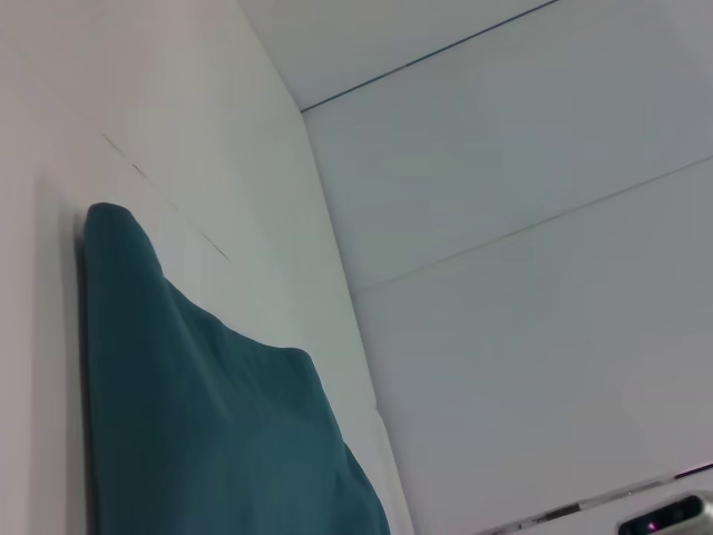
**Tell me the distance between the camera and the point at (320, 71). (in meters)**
1.109

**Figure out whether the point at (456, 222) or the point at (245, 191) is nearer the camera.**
point at (245, 191)

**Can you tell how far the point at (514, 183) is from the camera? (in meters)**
1.001

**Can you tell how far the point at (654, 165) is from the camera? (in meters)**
0.952

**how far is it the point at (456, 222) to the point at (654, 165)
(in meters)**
0.281

